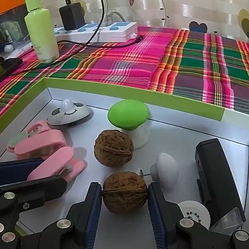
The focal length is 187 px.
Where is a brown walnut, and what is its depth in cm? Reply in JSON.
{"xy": [125, 195], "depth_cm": 10.9}
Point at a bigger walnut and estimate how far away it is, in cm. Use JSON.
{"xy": [113, 150], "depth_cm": 13.4}
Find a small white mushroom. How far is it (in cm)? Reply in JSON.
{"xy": [166, 170], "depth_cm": 11.9}
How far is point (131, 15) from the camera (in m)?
0.413
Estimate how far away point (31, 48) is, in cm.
42.6
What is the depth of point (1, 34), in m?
0.420
